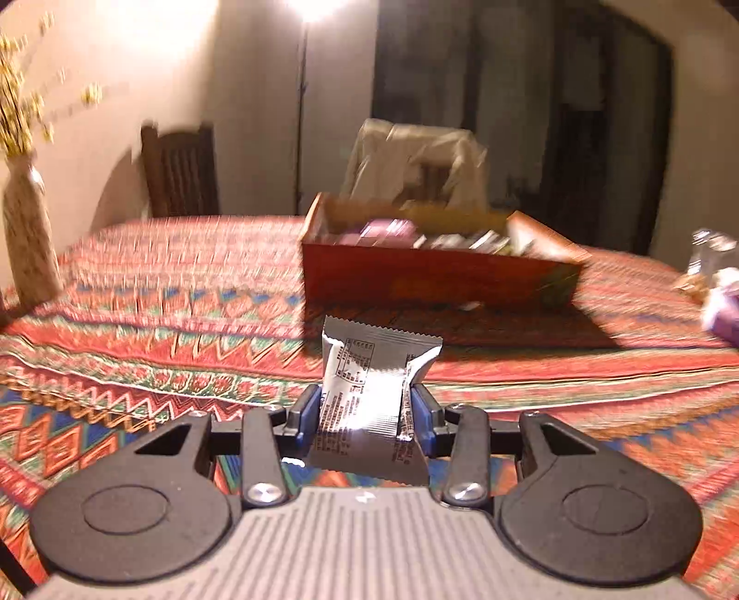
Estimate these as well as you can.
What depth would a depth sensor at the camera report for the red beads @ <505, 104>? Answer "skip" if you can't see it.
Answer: skip
